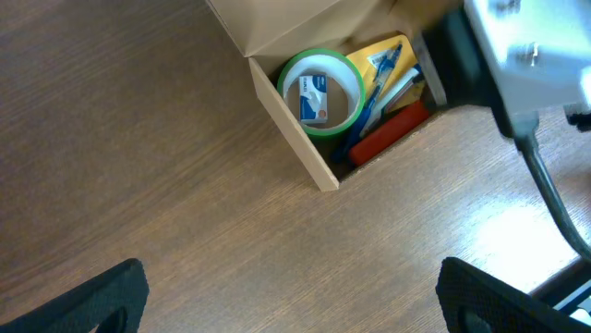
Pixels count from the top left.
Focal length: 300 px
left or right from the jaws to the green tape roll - Right.
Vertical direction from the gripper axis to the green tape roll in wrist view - Up.
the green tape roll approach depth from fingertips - 26.0 centimetres.
